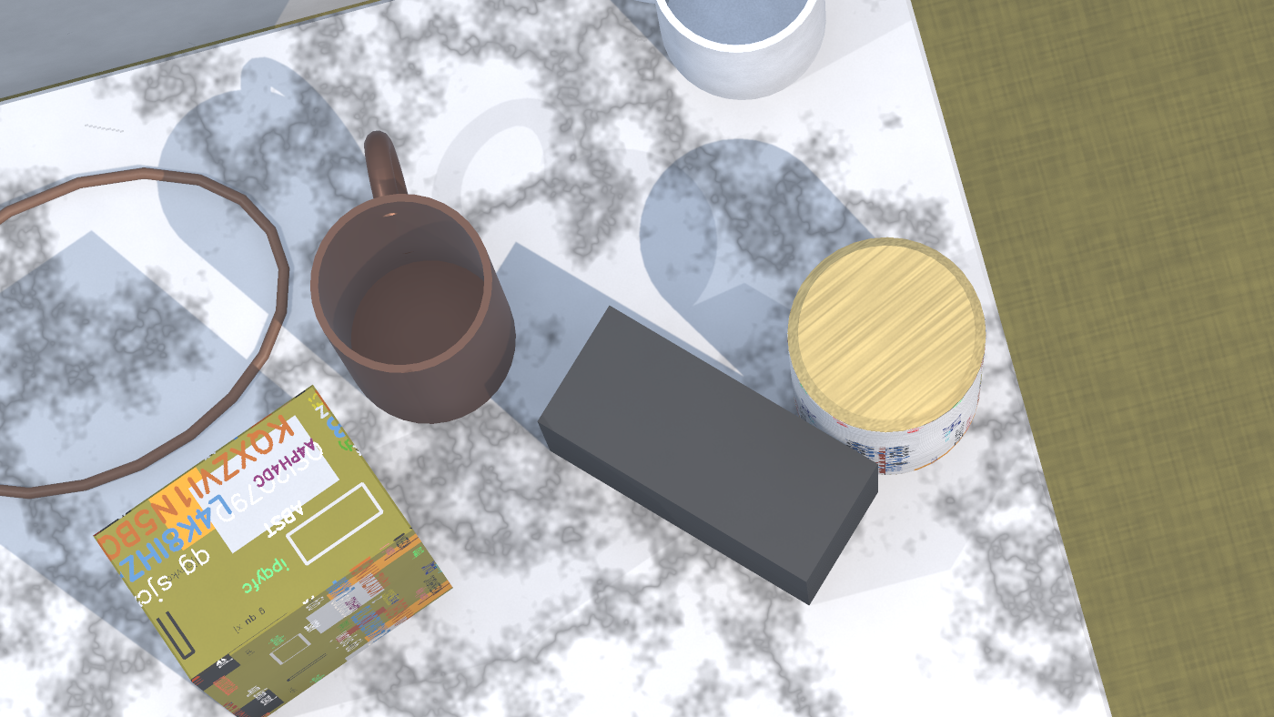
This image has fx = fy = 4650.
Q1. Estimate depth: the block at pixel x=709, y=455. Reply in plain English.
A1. The photo places the block at pixel x=709, y=455 at a depth of 1.77 meters.

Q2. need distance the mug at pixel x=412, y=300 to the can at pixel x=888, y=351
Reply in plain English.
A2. The mug at pixel x=412, y=300 and the can at pixel x=888, y=351 are 0.22 meters apart.

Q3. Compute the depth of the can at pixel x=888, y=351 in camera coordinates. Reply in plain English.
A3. The can at pixel x=888, y=351 is at a depth of 1.73 meters.

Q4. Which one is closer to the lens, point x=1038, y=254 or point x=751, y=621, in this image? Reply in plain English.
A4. The nearer to the camera, of point x=1038, y=254 and point x=751, y=621, is point x=751, y=621.

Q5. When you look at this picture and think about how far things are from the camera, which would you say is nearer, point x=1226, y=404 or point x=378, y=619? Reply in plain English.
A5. Weighing point x=1226, y=404 against point x=378, y=619 for camera distance, the nearer is point x=378, y=619.

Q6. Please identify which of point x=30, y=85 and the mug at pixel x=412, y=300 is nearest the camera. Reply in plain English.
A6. Between point x=30, y=85 and the mug at pixel x=412, y=300, the one that comes first in depth is the mug at pixel x=412, y=300.

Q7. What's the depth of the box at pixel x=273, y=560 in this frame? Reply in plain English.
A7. The distance from the camera to the box at pixel x=273, y=560 comes out to 1.68 meters.

